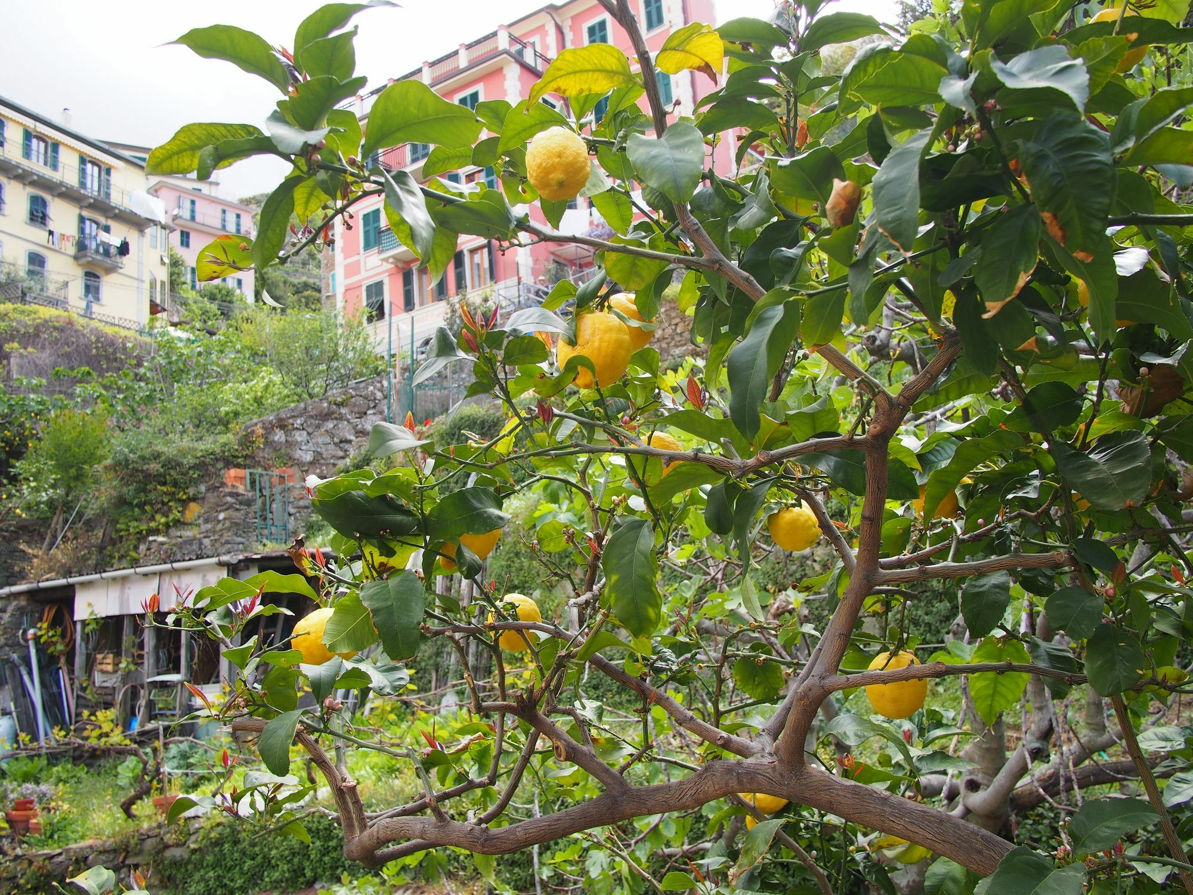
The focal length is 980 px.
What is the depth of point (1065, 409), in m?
1.003
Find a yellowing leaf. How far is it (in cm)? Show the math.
Pixel: (584, 71)
Endpoints: (531, 88), (629, 63)
Size in pixels = sqrt((629 - 531)**2 + (88 - 63)**2) = 101 px
Real size ~ 10.0 cm
Depth = focal length * real size / size in pixels = 980 * 10.0 / 101 = 97.0 cm
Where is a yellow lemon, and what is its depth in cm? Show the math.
Pixel: (597, 348)
Endpoints: (583, 388), (611, 314)
Size in pixels = sqrt((611 - 583)**2 + (388 - 314)**2) = 79 px
Real size ~ 8.9 cm
Depth = focal length * real size / size in pixels = 980 * 8.9 / 79 = 110.4 cm
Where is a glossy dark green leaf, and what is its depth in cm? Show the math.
Pixel: (1071, 180)
Endpoints: (1057, 113), (1089, 254)
Size in pixels = sqrt((1089 - 1057)**2 + (254 - 113)**2) = 145 px
Real size ~ 10.0 cm
Depth = focal length * real size / size in pixels = 980 * 10.0 / 145 = 67.6 cm
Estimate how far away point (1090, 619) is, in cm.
99.6
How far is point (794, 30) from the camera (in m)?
1.033
